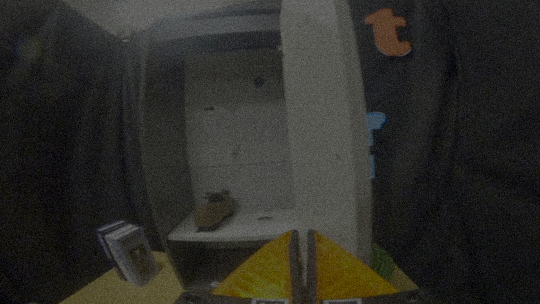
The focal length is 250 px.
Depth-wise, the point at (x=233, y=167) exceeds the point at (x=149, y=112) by 28.2 centimetres.
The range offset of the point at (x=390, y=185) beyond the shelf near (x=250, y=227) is 35.4 centimetres.
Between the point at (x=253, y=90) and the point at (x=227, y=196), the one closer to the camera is the point at (x=227, y=196).
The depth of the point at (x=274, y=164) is 84.2 centimetres.
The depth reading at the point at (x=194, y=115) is 83.8 centimetres.
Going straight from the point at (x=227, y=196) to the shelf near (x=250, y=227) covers 15.8 centimetres.
